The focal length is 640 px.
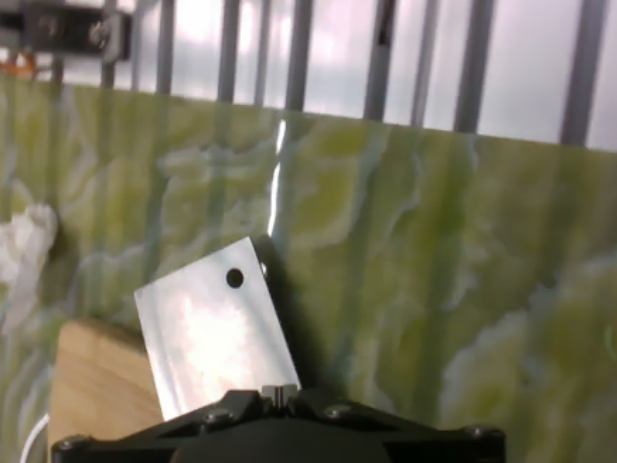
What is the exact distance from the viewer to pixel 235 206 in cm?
31.5

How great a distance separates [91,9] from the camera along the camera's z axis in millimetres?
333

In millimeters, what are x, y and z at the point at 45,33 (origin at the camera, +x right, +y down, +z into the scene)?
(-136, -102, 327)

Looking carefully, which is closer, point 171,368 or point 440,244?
point 440,244

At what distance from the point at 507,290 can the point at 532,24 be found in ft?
0.335

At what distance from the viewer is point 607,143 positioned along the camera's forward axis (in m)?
0.235

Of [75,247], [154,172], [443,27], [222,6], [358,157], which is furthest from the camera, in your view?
[75,247]

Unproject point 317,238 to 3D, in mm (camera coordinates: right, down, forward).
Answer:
(4, 3, 295)

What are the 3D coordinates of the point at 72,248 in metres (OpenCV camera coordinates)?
(-0.139, 0.010, 0.375)

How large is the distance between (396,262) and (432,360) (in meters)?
0.044

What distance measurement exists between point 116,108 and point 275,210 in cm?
11.4

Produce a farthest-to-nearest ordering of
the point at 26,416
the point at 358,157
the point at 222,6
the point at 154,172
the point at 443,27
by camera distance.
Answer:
the point at 26,416 → the point at 154,172 → the point at 222,6 → the point at 358,157 → the point at 443,27

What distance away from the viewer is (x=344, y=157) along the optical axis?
0.284m

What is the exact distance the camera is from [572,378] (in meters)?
0.248

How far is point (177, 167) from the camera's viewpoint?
330mm

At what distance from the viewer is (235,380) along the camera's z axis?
304 mm

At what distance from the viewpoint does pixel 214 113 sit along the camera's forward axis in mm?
315

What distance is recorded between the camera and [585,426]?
0.248 m

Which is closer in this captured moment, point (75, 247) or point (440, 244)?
point (440, 244)

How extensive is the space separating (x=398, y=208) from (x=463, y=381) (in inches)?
3.01

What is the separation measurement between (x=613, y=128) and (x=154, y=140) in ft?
0.711

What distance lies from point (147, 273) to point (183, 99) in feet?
0.318

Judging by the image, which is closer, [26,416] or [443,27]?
[443,27]
